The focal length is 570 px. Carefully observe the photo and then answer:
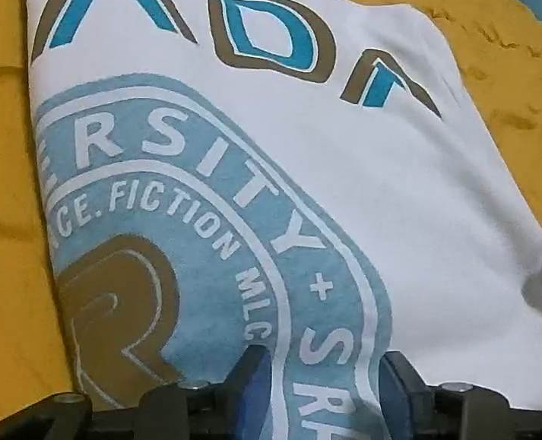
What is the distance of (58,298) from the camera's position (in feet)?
0.628

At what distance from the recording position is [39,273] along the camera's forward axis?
0.630ft

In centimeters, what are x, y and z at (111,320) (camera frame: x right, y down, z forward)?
(-4.7, 2.9, 16.3)

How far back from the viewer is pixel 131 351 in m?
0.158

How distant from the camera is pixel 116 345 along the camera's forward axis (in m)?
0.160

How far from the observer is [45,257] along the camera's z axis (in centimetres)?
19.7

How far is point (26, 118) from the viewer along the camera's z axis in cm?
22.5

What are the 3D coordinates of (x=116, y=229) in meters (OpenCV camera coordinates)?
(-0.048, 0.003, 0.173)

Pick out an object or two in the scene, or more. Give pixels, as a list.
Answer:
- shirt [245,148]

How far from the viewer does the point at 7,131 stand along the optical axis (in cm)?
21.6

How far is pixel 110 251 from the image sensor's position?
0.561ft
